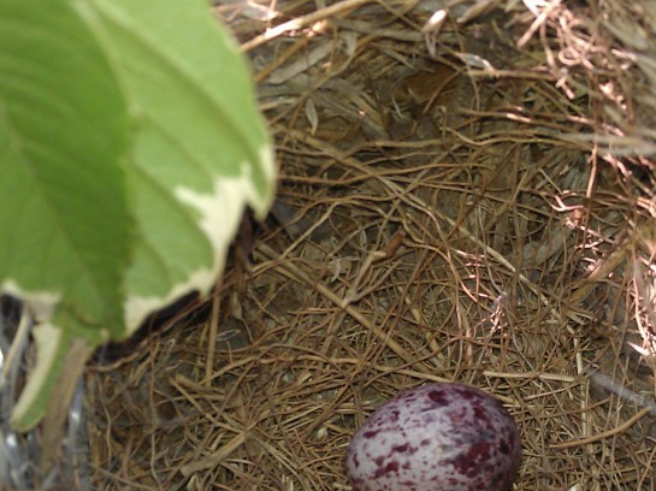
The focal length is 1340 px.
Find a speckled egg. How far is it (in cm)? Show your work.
Pixel: (436, 455)
Edges: (347, 471), (519, 439)
Apparent size = sqrt((519 - 347)**2 + (471 - 439)**2) = 175 px
True size ~ 2.1 cm
Distance = focal length * true size / apparent size = 1340 * 2.1 / 175 = 16.1 cm
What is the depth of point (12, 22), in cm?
11.1
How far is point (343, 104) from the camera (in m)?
0.162
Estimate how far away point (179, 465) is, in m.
0.166
